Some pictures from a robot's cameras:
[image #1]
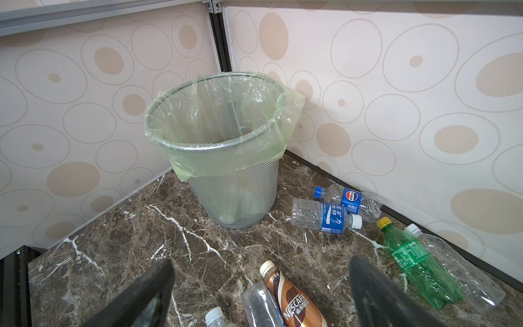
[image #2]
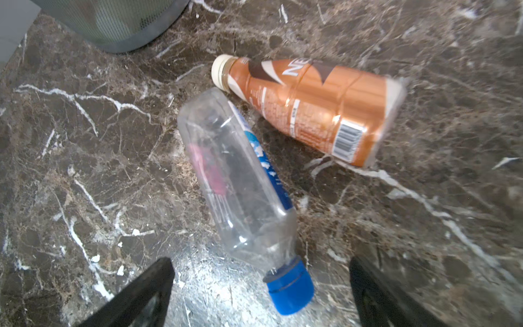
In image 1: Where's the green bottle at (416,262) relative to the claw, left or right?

right

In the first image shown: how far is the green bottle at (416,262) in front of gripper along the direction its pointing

approximately 16.4 centimeters

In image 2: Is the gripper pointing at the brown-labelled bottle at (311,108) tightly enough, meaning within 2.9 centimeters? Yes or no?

no

